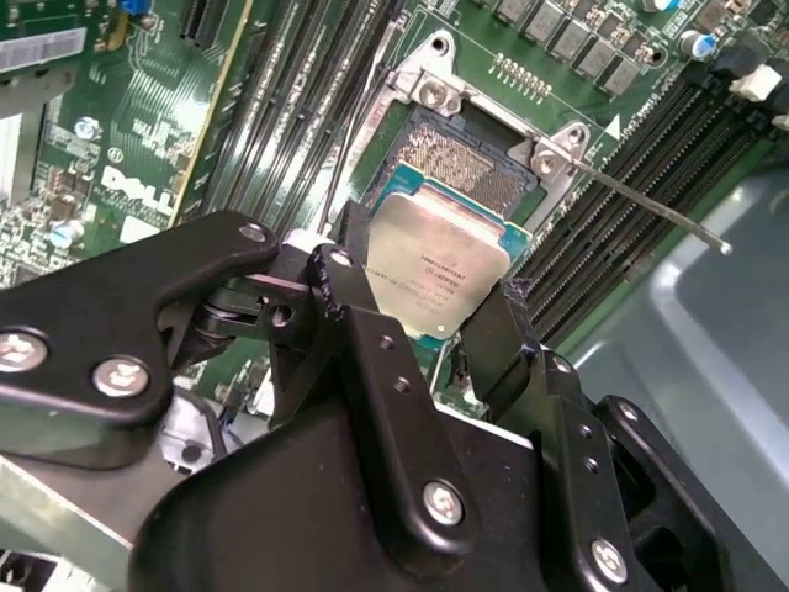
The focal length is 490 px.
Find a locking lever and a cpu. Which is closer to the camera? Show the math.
Locking lever: at (667, 215), depth ≈ 12.5 cm
Cpu: at (434, 274), depth ≈ 14.7 cm
Compare the depths: 12.5 < 14.7
Answer: locking lever
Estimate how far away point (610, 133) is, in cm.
16.7
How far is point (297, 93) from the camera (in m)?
0.160
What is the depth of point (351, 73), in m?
0.157
